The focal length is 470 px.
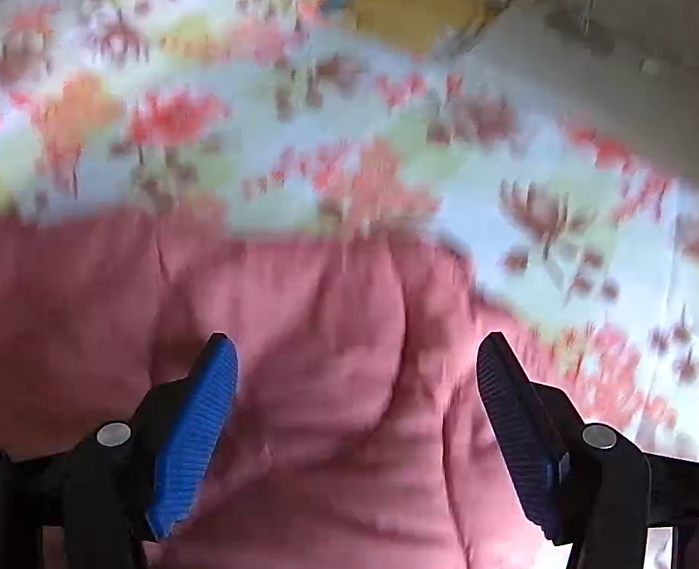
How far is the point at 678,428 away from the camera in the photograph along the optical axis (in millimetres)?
204

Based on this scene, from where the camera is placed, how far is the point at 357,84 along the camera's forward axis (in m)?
0.344

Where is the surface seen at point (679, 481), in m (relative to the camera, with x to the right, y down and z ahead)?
(0.059, 0.038, 0.064)

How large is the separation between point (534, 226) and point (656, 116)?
0.561 meters

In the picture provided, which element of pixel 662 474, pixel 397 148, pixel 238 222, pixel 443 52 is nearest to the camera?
pixel 662 474

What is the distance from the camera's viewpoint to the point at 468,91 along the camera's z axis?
348 millimetres

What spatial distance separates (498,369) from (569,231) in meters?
0.210

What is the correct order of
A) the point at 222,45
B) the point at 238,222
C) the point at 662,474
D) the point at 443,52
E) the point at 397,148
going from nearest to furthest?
1. the point at 662,474
2. the point at 238,222
3. the point at 397,148
4. the point at 222,45
5. the point at 443,52

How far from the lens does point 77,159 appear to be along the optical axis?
286 millimetres

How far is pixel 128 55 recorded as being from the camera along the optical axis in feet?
1.058

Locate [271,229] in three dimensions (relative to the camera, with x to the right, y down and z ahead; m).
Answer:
(-0.045, -0.031, 0.264)

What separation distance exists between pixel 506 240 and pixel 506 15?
0.724 metres

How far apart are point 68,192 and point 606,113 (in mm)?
698

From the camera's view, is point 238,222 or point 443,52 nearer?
point 238,222

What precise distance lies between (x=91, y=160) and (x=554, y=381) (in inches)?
12.75

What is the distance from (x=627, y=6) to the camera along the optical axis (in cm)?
71.5

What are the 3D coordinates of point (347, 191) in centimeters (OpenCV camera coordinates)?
(-0.1, -5.6, 28.2)

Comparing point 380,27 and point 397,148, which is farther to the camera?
point 380,27

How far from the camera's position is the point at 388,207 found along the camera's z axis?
0.910 feet

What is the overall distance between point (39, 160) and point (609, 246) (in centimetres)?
39.6

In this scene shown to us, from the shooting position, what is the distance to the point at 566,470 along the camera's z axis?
7.0 cm

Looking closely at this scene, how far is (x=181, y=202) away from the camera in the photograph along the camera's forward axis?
0.894 feet

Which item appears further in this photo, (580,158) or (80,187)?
(580,158)
